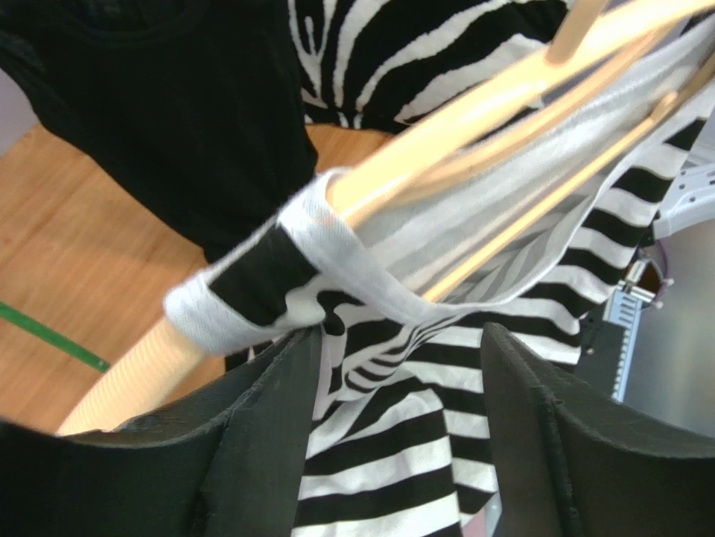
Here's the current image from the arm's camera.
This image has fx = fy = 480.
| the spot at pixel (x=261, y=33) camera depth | 41.6 centimeters |
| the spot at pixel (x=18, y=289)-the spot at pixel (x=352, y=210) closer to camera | the spot at pixel (x=352, y=210) |
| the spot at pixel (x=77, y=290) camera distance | 61.3 centimeters |
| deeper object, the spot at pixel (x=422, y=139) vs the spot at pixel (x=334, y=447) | the spot at pixel (x=334, y=447) |
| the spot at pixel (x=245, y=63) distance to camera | 43.4 centimeters |
